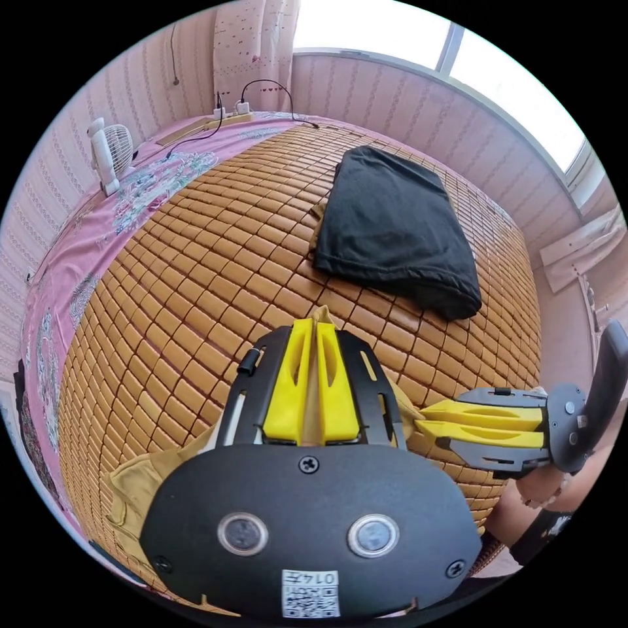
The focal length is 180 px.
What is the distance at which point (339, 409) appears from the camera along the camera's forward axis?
69 mm

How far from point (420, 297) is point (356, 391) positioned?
10.22 inches

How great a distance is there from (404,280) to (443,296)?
76mm

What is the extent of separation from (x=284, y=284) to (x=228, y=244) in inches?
5.33

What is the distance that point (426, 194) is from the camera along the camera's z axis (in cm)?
34.9

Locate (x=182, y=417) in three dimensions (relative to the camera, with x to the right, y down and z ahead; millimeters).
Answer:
(-191, 139, 203)

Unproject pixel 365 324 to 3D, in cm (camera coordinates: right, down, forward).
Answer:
(7.3, 0.6, 26.4)

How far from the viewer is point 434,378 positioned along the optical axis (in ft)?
0.80

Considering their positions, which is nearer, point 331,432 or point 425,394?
point 331,432

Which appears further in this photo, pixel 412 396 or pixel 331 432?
pixel 412 396

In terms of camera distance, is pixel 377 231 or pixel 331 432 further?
pixel 377 231

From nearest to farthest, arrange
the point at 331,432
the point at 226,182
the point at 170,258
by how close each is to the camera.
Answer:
the point at 331,432, the point at 170,258, the point at 226,182

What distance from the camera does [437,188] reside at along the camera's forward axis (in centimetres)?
36.3

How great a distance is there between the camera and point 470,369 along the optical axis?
25.3 centimetres

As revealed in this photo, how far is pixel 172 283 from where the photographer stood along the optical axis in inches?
10.31

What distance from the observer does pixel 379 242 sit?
0.28 m

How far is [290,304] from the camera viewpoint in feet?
0.87

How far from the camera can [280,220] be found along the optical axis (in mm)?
316

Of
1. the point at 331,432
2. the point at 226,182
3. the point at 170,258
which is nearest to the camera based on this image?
the point at 331,432

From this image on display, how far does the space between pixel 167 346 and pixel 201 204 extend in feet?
1.06

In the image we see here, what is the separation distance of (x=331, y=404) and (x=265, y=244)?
0.970 feet

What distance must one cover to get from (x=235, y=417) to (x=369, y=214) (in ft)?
1.15

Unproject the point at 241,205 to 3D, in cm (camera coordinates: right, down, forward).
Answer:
(-15.7, -24.3, 32.6)
